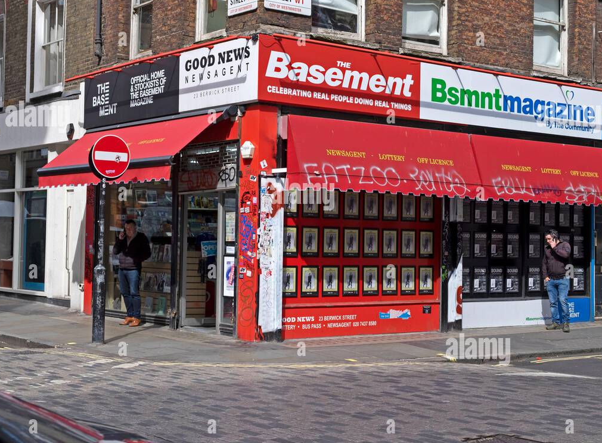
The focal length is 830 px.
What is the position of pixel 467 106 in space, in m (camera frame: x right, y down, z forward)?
(3.28, -2.27, 16.31)

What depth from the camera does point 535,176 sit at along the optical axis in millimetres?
16604

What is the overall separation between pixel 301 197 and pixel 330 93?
187cm

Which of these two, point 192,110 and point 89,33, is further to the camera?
point 89,33

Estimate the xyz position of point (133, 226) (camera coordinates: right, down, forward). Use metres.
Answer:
(-3.22, 0.10, 15.90)

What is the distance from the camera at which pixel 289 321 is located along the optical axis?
1422 centimetres

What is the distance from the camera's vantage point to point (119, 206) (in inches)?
690

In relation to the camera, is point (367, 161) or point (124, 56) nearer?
point (367, 161)

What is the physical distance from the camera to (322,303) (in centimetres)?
1463

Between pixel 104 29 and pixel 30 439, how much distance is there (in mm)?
16683

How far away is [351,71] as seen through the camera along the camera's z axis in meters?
14.7

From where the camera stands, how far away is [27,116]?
20559 mm

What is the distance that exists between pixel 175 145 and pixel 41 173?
4.66m

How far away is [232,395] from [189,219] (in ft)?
23.7

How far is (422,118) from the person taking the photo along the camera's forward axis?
15.7 metres

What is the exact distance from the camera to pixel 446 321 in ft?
53.1

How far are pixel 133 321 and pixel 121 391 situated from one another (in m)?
7.07

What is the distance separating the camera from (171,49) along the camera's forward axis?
631 inches

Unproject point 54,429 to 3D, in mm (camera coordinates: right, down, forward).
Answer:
(-849, 717, 2852)

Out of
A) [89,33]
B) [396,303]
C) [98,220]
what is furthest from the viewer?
[89,33]

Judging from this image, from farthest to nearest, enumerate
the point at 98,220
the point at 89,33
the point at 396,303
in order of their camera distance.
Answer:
the point at 89,33 > the point at 396,303 > the point at 98,220

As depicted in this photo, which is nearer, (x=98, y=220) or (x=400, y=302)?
(x=98, y=220)

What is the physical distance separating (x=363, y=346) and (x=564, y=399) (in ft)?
16.7
